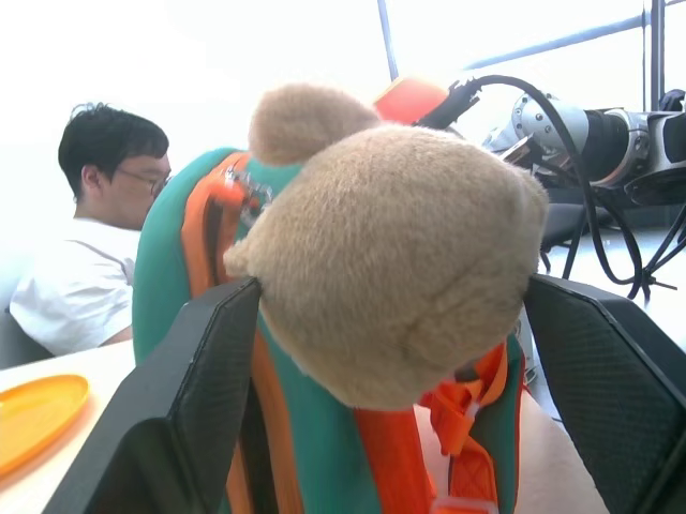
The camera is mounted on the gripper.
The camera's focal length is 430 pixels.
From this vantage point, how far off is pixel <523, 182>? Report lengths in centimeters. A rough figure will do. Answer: 10
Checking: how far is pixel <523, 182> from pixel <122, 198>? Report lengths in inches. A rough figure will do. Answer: 41
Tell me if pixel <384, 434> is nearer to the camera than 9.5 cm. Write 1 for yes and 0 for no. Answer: 0
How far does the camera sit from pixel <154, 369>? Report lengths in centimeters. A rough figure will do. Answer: 6
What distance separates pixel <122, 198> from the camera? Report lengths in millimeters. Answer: 964
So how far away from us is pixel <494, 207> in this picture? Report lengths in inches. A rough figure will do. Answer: 4
